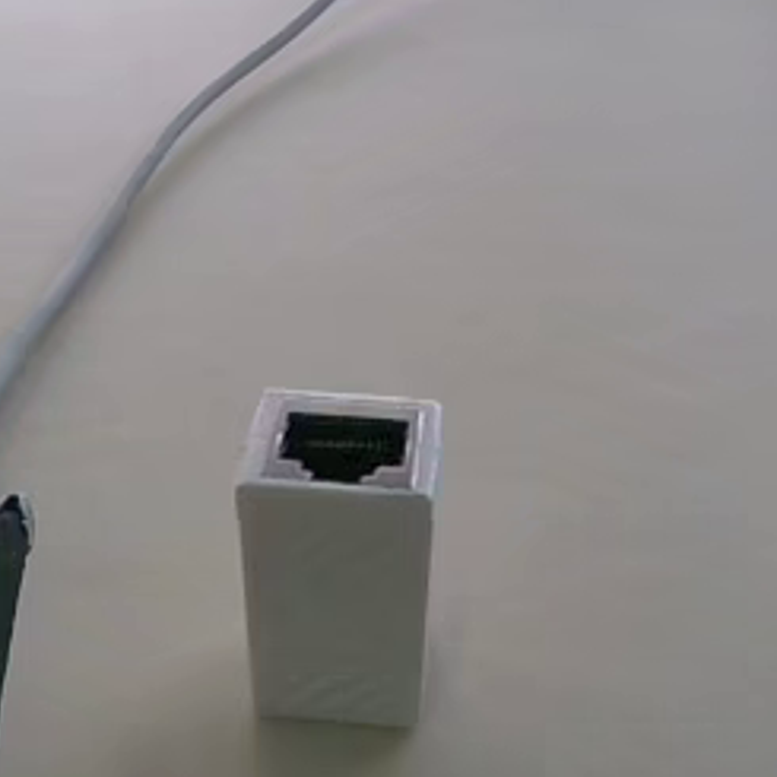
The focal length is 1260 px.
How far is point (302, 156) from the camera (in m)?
0.24
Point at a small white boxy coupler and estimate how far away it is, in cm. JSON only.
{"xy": [344, 550], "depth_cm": 12.5}
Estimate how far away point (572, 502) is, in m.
0.16
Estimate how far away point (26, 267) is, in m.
0.21
